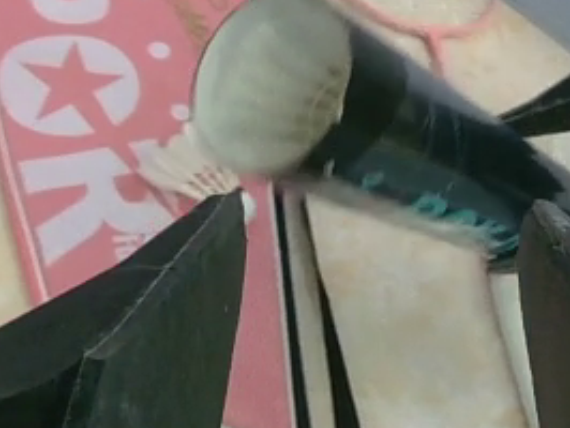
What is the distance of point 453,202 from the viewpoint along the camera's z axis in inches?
12.91

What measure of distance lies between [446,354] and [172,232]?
53.2 centimetres

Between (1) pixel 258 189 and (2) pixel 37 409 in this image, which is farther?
(1) pixel 258 189

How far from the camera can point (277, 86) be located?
10.68 inches

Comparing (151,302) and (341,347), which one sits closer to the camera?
(151,302)

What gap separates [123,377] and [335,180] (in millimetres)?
195

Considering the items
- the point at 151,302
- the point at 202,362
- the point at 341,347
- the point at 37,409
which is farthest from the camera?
the point at 341,347

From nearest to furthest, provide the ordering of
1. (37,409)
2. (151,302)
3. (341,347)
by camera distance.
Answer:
1. (37,409)
2. (151,302)
3. (341,347)

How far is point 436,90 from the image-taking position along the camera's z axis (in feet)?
0.988

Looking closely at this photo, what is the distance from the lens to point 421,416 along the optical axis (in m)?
0.604

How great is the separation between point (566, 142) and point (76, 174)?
1.456 ft

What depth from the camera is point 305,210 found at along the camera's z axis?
662 millimetres

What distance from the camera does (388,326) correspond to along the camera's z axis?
2.078 feet

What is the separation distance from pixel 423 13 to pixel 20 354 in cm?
77.1

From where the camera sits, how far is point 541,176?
378 millimetres

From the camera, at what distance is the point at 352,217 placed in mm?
673

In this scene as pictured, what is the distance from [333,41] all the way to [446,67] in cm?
54.3

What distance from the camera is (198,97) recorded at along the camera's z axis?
0.291 metres

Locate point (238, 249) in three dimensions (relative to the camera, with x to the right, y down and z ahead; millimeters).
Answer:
(-8, 6, 152)

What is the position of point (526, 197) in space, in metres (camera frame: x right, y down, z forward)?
(0.107, -0.007, 0.365)

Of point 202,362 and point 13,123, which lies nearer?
point 202,362

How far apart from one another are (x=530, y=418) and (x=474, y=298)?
100mm

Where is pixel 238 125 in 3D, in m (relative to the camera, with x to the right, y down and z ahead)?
(-0.015, -0.030, 0.279)
